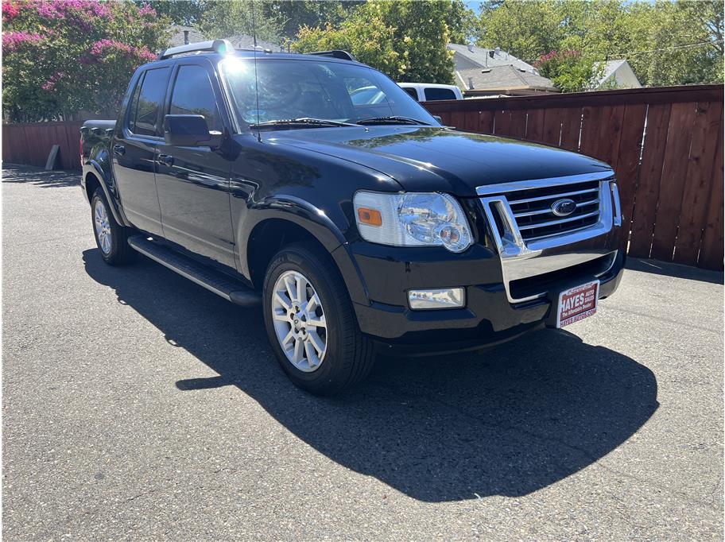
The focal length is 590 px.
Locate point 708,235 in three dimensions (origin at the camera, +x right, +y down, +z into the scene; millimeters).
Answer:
(3579, -366, 6070)

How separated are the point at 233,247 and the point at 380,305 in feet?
4.66

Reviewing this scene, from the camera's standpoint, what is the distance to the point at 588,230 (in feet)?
10.9

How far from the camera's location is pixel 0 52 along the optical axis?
18.4m

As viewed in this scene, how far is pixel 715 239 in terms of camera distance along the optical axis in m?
6.04

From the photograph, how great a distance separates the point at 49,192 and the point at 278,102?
11701mm

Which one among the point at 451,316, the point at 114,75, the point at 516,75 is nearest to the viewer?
the point at 451,316

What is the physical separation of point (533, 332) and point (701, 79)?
5070 centimetres

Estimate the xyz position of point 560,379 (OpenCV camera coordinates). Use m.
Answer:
(1.20, 0.66, 3.58)

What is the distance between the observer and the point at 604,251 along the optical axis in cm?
342

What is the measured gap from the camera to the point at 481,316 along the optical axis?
284 centimetres

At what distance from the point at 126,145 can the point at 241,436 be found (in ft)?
10.9

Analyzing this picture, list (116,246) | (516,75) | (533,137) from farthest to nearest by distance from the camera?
(516,75), (533,137), (116,246)

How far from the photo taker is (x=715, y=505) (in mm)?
2457

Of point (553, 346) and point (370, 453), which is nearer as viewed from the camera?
point (370, 453)

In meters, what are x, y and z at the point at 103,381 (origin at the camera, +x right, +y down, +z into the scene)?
(-1.60, 0.68, 3.62)

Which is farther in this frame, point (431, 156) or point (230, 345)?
point (230, 345)

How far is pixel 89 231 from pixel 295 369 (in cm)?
631

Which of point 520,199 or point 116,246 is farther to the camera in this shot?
point 116,246

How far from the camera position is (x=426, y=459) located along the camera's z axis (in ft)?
9.15

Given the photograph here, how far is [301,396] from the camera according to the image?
11.2ft

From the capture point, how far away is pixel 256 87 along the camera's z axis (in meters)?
3.83

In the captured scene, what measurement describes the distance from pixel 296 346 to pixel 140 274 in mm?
3265
